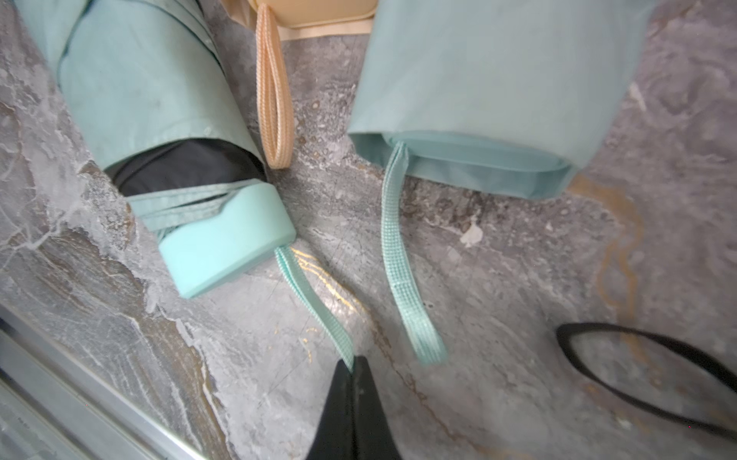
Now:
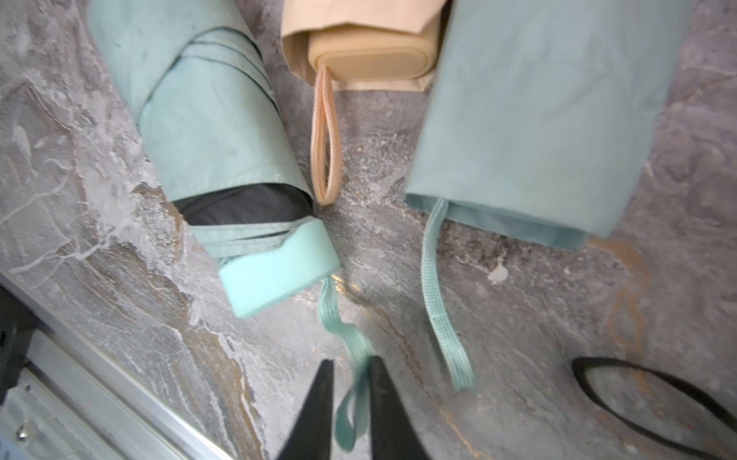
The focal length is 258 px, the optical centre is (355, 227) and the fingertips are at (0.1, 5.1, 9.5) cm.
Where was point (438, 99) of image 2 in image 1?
[378, 13]
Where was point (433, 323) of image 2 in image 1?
[394, 291]
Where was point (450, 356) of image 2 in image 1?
[413, 327]
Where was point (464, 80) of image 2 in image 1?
out of view
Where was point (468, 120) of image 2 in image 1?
[411, 30]
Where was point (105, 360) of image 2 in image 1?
[64, 355]
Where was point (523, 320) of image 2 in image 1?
[501, 286]
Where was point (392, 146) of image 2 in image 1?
[351, 98]
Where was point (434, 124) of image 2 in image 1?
[374, 43]
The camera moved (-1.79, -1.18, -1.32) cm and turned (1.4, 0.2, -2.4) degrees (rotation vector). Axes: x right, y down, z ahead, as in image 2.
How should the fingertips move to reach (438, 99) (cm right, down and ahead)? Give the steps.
Same point in image 1: (378, 13)
Lens distortion: small
Corrected for the turn = (378, 13) rotated by (-1.4, -0.2, 2.4) degrees = (385, 25)
Parallax in y = 25 - 99 = -74 px
Pixels from centre = 25 - 227 = -202 px
Depth = (focal length * move down - pixels from centre * move ahead) / parallax = (258 * (-1.18) - (-202) * (-1.32)) / (-74) = (-304.44 - 266.64) / (-74) = -571.08 / (-74) = 7.7 cm
Right of the camera ≈ 2.5 cm
Down from the camera ≈ -3.6 cm
Offset = (right, down, depth) - fingertips = (2.5, -3.6, 7.7) - (0.1, 5.1, 9.5) = (2.4, -8.7, -1.8) cm
Is that point where the fingertips would close? no
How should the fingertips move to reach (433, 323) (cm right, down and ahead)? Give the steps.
Same point in image 1: (394, 291)
Lens distortion: small
Corrected for the turn = (394, 291) rotated by (-1.4, -0.2, 2.4) degrees = (390, 299)
Parallax in x = 390 - 433 = -43 px
Pixels from centre = 390 - 355 = 35 px
Depth = (focal length * move right - pixels from centre * move ahead) / parallax = (258 * (-1.79) - 35 * (-1.32)) / (-43) = (-461.82 - (-46.2)) / (-43) = -415.62 / (-43) = 9.7 cm
Right of the camera ≈ 2.9 cm
Down from the camera ≈ 3.4 cm
Offset = (right, down, depth) - fingertips = (2.9, 3.4, 9.7) - (0.1, 5.1, 9.5) = (2.8, -1.7, 0.2) cm
Is that point where the fingertips would close? maybe
